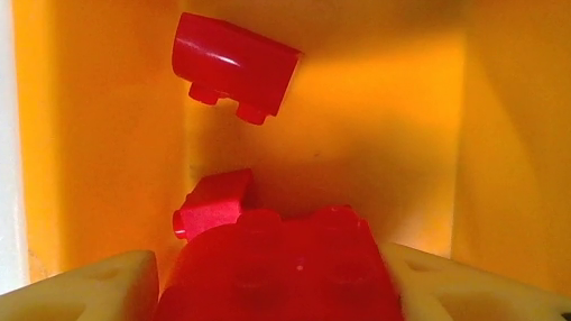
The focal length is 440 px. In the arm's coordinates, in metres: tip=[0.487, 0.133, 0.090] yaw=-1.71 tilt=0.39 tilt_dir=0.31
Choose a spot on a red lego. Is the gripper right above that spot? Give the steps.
Red lego: pixel (275, 320)
Going straight down, the gripper lands at: (261, 267)
Error right in the image ≈ 0.007 m
Error up in the image ≈ 0.004 m
Image right, in the arm's axes = (cos(yaw), sin(yaw)) = (cos(-1.71), sin(-1.71)) = (-0.139, -0.990)
Image up, in the arm's axes = (-sin(yaw), cos(yaw)) = (0.990, -0.139)
Move = error right × image right + error up × image up = 0.007 × (-0.139, -0.990) + 0.004 × (0.990, -0.139) = (0.003, -0.007) m
Goal = tip + move = (0.487, 0.133) + (0.003, -0.007) = (0.490, 0.126) m
Distance to move = √(0.003² + (-0.007)²) = 0.008 m
Lined up (within 0.02 m)? 0.008 < 0.02, so yes
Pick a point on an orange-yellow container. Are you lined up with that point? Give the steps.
Orange-yellow container: pixel (97, 56)
Going straight down, the gripper lands at: (261, 267)
Error right in the image ≈ -0.044 m
Error up in the image ≈ 0.046 m
Image right, in the arm's axes = (cos(yaw), sin(yaw)) = (cos(-1.71), sin(-1.71)) = (-0.139, -0.990)
Image up, in the arm's axes = (-sin(yaw), cos(yaw)) = (0.990, -0.139)
Move = error right × image right + error up × image up = -0.044 × (-0.139, -0.990) + 0.046 × (0.990, -0.139) = (0.052, 0.037) m
Goal = tip + move = (0.487, 0.133) + (0.052, 0.037) = (0.539, 0.170) m
Distance to move = √(0.052² + 0.037²) = 0.064 m
Lined up (within 0.02 m)? 0.064 ≥ 0.02, so no
